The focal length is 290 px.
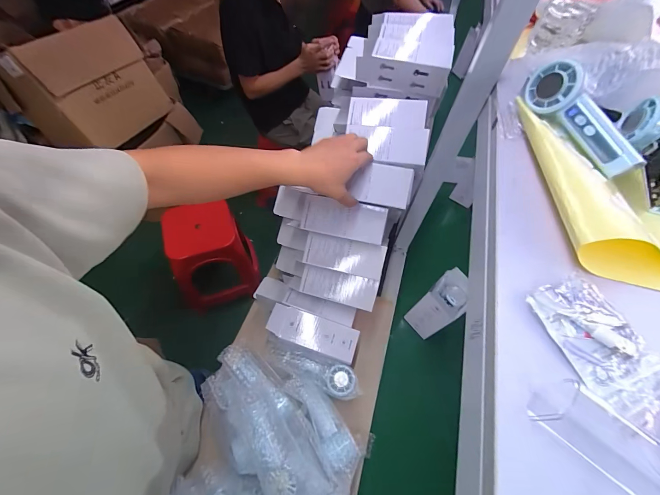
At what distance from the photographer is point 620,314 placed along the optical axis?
0.23 metres

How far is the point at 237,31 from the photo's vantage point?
1317 mm

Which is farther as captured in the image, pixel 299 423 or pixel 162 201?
pixel 299 423

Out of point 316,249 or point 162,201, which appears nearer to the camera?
point 162,201

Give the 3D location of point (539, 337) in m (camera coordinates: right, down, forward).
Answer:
(0.165, 0.070, 0.225)

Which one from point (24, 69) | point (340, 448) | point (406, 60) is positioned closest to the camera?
point (340, 448)

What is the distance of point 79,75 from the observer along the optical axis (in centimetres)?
141.1

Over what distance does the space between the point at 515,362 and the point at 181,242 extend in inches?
49.13

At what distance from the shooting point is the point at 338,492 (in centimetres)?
48.1

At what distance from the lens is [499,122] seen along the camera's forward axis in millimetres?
374

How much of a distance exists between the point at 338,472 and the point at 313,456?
6.1 centimetres

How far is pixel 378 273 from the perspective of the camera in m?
0.58

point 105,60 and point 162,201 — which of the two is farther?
point 105,60

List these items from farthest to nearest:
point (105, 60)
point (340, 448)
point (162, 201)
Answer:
point (105, 60)
point (340, 448)
point (162, 201)

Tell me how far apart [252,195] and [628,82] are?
1738 millimetres

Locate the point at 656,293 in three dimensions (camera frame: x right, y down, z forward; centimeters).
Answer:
(28.7, 4.0, 25.2)

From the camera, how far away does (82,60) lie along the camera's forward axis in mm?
1397

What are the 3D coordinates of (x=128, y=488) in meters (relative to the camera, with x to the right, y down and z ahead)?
(-0.193, 0.232, 0.275)

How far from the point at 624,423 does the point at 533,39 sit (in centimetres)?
56.6

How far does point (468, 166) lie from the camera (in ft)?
3.12

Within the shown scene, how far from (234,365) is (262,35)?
1.44 meters

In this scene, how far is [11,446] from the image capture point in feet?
0.55

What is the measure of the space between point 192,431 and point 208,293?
93.5 centimetres
